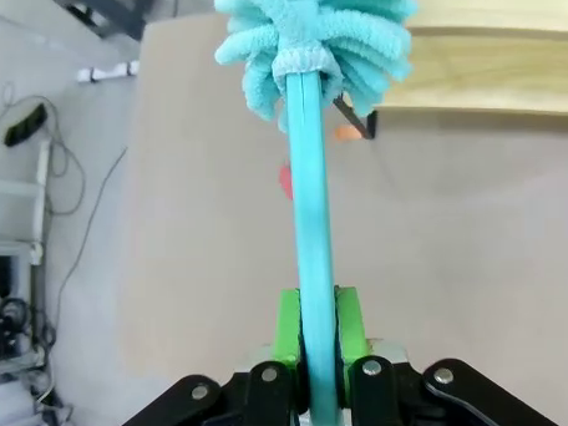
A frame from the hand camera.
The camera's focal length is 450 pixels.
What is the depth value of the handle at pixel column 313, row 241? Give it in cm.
11.9 cm from the camera.
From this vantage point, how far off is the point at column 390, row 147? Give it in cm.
Estimated at 57.3 cm.
